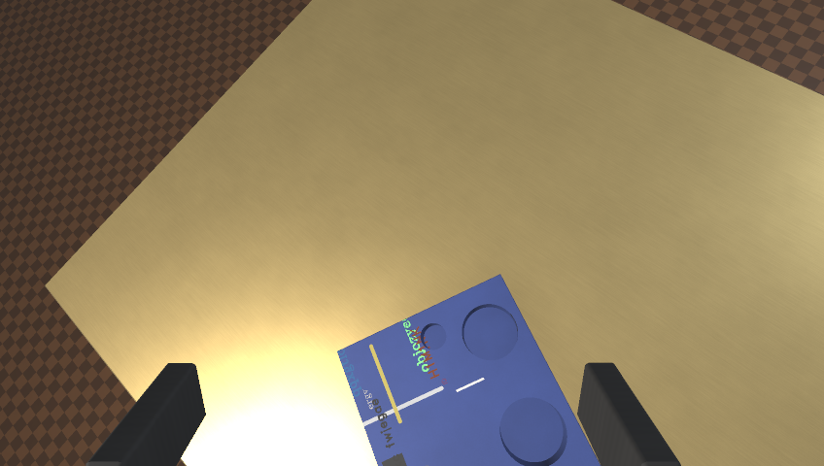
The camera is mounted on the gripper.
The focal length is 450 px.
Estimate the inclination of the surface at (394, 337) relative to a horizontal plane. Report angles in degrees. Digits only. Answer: 0
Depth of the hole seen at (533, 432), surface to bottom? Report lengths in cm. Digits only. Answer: 2.2
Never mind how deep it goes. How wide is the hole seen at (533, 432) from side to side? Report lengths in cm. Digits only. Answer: 4.3
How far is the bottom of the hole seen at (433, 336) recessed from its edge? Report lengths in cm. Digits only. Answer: 1.4
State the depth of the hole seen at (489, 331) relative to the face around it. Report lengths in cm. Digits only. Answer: 1.6
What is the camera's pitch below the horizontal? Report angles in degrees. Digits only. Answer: 69
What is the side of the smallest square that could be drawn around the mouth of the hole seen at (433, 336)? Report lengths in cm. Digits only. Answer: 1.9
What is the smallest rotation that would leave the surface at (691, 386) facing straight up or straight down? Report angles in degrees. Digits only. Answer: 0
